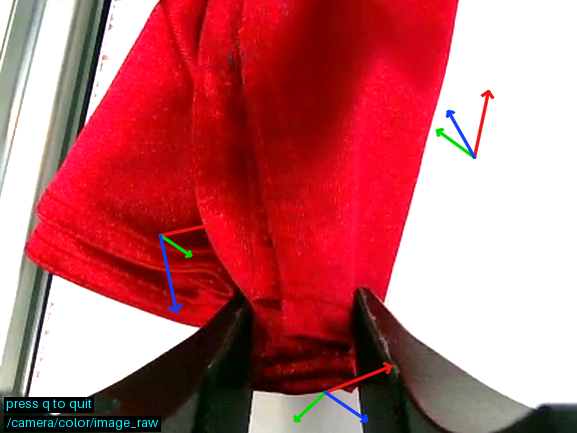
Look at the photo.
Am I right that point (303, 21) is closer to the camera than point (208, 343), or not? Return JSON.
{"answer": false}
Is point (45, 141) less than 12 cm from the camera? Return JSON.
{"answer": false}
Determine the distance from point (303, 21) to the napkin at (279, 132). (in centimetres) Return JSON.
{"answer_cm": 3.5}
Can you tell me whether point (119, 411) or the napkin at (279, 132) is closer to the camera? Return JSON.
{"answer": "point (119, 411)"}
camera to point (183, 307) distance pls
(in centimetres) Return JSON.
{"answer_cm": 15.4}
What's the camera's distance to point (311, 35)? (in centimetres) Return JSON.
{"answer_cm": 15.0}
